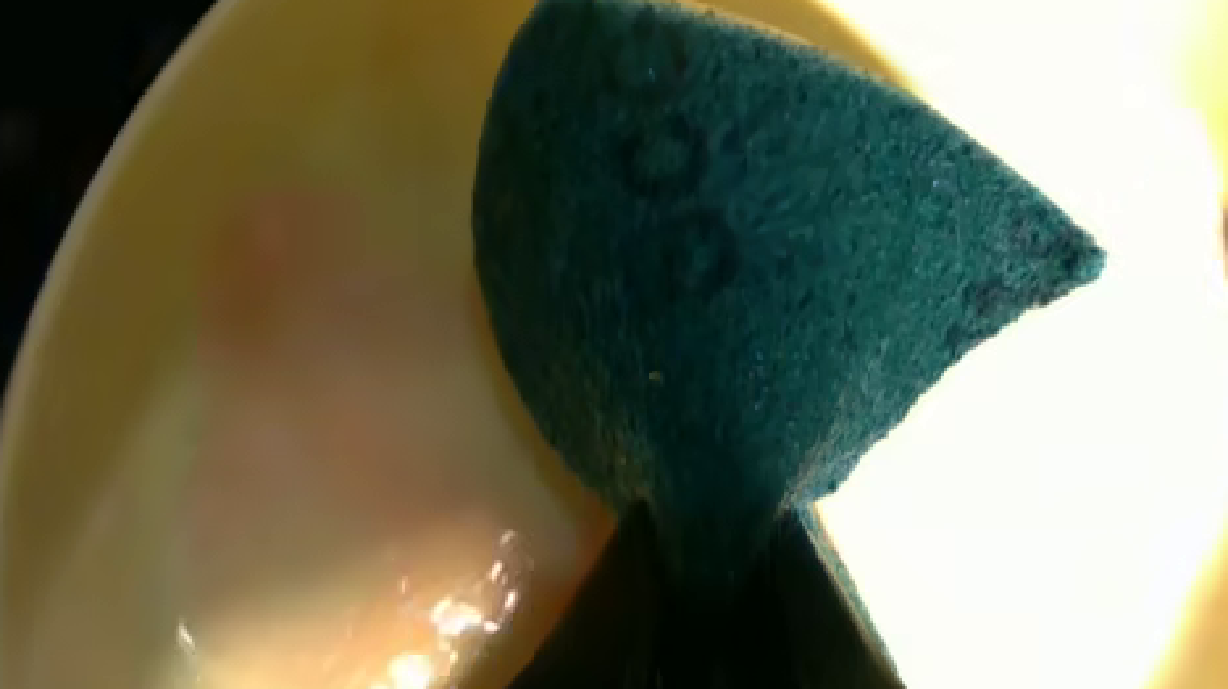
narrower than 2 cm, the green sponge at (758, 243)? no
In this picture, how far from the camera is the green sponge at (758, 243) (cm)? 8.4 cm
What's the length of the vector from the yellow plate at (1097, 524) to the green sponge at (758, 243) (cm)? 10.4 cm
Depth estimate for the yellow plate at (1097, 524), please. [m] 0.149 m
